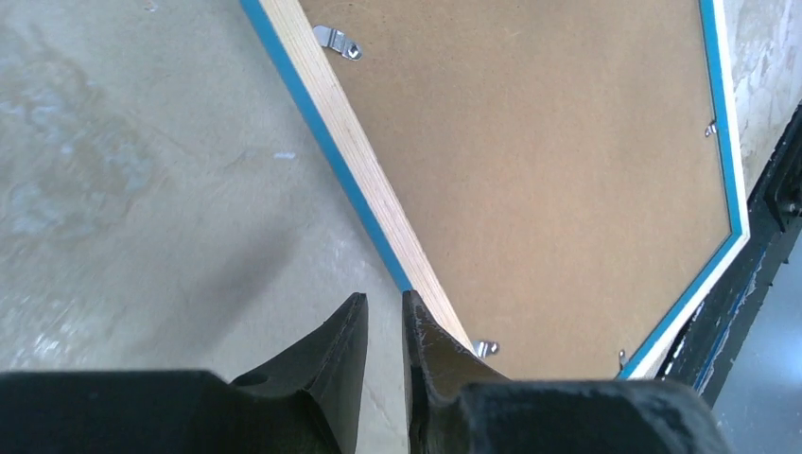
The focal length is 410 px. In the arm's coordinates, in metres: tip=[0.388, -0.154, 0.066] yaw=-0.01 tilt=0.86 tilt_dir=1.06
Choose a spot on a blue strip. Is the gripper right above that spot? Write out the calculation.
Blue strip: at (260, 23)
Where the gripper would land: (335, 272)
Error right in the picture: about -0.033 m
Error up in the picture: about 0.105 m
Picture right, in the arm's axes = (cos(yaw), sin(yaw)) = (cos(-0.01), sin(-0.01)) = (1.000, -0.010)
Picture up, in the arm's axes = (-sin(yaw), cos(yaw)) = (0.010, 1.000)
Move = error right * picture right + error up * picture up = -0.033 * (1.000, -0.010) + 0.105 * (0.010, 1.000) = (-0.032, 0.105) m
Target = tip + move = (0.388, -0.154) + (-0.032, 0.105) = (0.356, -0.049) m
Distance to move = sqrt((-0.032)^2 + 0.105^2) = 0.110 m
Lined up (within 0.02 m)? 0.110 >= 0.02, so no
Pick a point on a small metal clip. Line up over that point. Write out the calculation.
Small metal clip: at (332, 38)
Where the gripper would land: (335, 272)
Error right in the picture: about -0.004 m
Error up in the picture: about 0.104 m
Picture right, in the arm's axes = (cos(yaw), sin(yaw)) = (cos(-0.01), sin(-0.01)) = (1.000, -0.010)
Picture up, in the arm's axes = (-sin(yaw), cos(yaw)) = (0.010, 1.000)
Move = error right * picture right + error up * picture up = -0.004 * (1.000, -0.010) + 0.104 * (0.010, 1.000) = (-0.003, 0.104) m
Target = tip + move = (0.388, -0.154) + (-0.003, 0.104) = (0.385, -0.050) m
Distance to move = sqrt((-0.003)^2 + 0.104^2) = 0.104 m
Lined up before moving (within 0.02 m)? 0.104 >= 0.02, so no
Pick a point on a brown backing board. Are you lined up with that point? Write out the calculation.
Brown backing board: at (530, 103)
Where the gripper would land: (335, 272)
Error right in the picture: about 0.123 m
Error up in the picture: about 0.091 m
Picture right, in the arm's axes = (cos(yaw), sin(yaw)) = (cos(-0.01), sin(-0.01)) = (1.000, -0.010)
Picture up, in the arm's axes = (-sin(yaw), cos(yaw)) = (0.010, 1.000)
Move = error right * picture right + error up * picture up = 0.123 * (1.000, -0.010) + 0.091 * (0.010, 1.000) = (0.124, 0.090) m
Target = tip + move = (0.388, -0.154) + (0.124, 0.090) = (0.512, -0.064) m
Distance to move = sqrt(0.124^2 + 0.090^2) = 0.153 m
Lined up (within 0.02 m)? 0.153 >= 0.02, so no
